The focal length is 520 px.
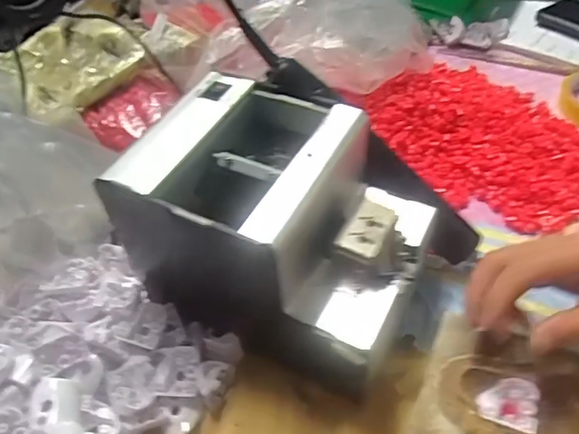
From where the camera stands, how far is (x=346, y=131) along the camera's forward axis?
320mm

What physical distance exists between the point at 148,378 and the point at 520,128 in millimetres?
403

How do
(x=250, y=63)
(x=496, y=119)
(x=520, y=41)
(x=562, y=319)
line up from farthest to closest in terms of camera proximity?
(x=520, y=41)
(x=496, y=119)
(x=250, y=63)
(x=562, y=319)

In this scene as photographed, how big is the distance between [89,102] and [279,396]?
0.368 m

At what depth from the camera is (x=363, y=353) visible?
29.1cm

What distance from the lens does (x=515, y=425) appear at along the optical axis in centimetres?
30.5

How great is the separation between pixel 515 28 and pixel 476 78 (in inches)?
5.88

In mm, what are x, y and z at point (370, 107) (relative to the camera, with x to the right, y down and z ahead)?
(83, -112, 529)

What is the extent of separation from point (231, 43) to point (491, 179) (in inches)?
10.36

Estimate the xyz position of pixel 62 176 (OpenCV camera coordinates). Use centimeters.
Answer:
(-19.1, -3.4, 43.2)

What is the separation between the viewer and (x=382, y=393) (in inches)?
13.81

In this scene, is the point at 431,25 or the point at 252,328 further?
the point at 431,25

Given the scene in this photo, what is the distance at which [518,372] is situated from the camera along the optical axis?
33.0 cm

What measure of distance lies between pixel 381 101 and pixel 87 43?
335 millimetres

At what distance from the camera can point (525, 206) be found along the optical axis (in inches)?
17.82

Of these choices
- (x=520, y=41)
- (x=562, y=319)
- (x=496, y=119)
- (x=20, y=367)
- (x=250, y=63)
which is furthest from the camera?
(x=520, y=41)

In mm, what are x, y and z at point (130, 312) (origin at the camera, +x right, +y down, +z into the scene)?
(-115, 69, 370)

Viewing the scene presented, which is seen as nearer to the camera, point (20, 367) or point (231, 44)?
point (20, 367)

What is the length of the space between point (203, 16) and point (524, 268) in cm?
40.2

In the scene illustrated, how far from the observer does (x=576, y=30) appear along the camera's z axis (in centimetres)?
66.9

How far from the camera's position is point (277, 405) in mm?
352

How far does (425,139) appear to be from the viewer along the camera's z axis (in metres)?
0.505

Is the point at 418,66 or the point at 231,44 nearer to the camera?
the point at 231,44
